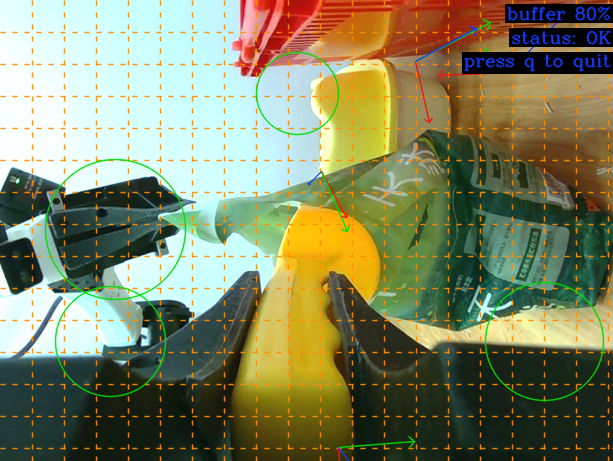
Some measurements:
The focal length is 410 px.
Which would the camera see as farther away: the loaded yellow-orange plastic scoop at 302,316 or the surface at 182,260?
surface at 182,260
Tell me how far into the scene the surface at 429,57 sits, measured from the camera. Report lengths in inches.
21.0
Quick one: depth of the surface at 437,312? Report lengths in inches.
12.3
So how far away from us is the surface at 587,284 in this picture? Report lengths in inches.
11.1
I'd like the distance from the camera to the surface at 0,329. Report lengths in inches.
39.2
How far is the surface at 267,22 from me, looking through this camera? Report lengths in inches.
6.2
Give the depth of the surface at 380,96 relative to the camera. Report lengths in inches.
17.8
